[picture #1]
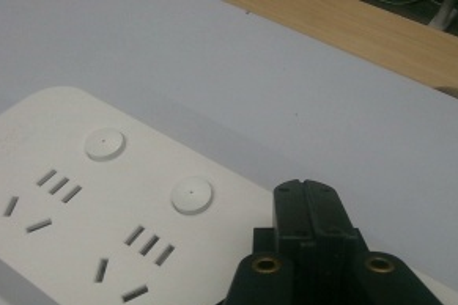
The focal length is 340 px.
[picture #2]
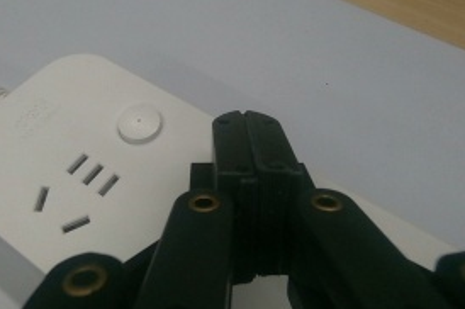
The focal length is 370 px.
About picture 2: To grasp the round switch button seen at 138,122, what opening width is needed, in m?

0.014 meters

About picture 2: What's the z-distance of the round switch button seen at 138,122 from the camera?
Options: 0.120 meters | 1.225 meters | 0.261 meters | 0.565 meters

0.120 meters

